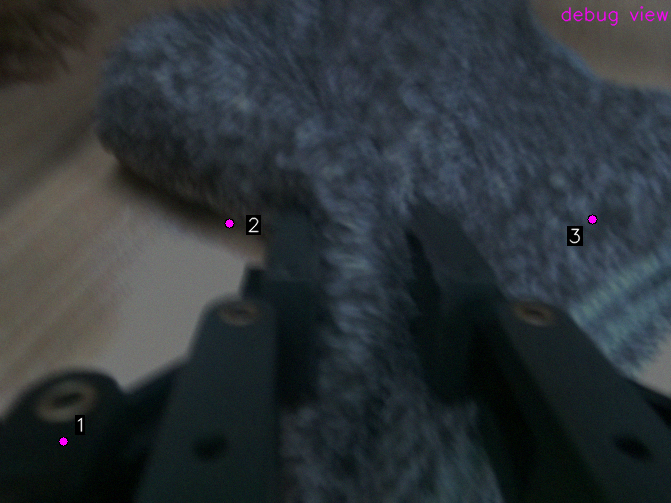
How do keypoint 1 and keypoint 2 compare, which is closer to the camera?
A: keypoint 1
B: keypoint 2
A
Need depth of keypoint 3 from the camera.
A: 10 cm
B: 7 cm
A
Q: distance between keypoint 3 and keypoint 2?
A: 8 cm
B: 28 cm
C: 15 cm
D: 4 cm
A
